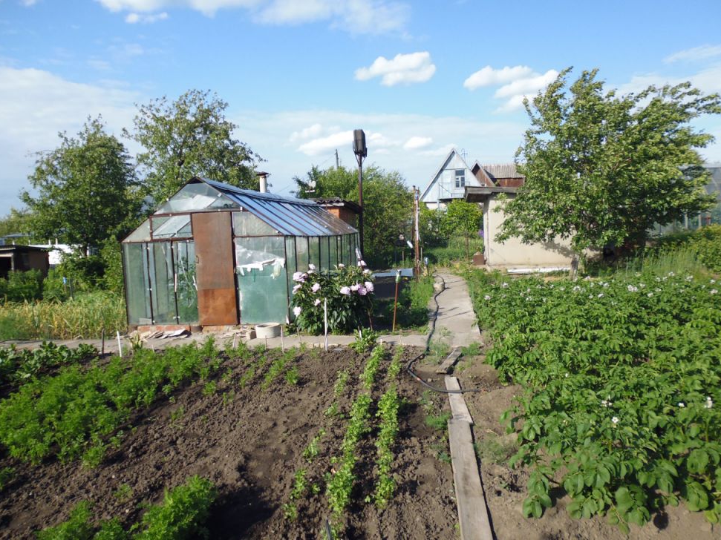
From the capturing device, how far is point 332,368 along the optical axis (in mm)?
6616

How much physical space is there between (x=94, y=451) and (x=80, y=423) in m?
0.62

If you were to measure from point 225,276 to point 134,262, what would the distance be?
2.25 metres

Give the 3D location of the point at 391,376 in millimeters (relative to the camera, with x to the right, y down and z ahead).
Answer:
(412, 1409, 6185)

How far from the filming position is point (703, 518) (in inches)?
115

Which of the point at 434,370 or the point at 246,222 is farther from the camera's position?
the point at 246,222

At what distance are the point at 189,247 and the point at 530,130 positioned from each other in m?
10.3

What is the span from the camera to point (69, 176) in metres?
21.5

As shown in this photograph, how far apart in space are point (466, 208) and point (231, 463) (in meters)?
23.6

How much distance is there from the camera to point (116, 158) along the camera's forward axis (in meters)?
22.8

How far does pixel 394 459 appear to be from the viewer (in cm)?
405

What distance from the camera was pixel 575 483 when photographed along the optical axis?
109 inches

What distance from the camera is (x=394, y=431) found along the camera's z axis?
14.4ft

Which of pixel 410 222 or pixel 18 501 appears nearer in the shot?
pixel 18 501

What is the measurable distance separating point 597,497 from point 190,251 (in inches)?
371

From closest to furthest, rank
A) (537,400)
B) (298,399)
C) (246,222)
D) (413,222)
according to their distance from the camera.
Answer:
(537,400), (298,399), (246,222), (413,222)

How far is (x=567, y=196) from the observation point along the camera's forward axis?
12.8m

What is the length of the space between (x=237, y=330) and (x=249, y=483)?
635 centimetres

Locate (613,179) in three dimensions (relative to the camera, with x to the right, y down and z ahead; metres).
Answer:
(6.95, -2.48, 12.80)

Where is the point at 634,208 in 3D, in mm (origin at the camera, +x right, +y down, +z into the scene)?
(8030, -1816, 13662)

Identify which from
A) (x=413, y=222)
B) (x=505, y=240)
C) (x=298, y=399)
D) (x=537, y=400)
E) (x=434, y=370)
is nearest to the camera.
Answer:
(x=537, y=400)

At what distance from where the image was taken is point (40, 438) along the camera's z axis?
452 centimetres
